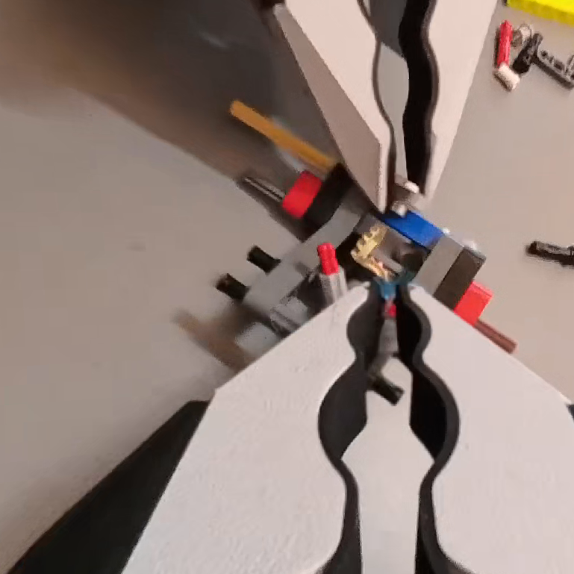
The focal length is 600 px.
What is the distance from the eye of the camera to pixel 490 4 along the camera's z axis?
165 mm

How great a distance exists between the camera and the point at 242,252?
19.7 centimetres

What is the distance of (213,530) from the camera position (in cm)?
7.4

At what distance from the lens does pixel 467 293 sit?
18.3cm

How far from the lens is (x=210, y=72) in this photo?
223 mm

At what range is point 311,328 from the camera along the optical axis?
0.370 ft

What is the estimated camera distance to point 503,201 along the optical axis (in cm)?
22.6
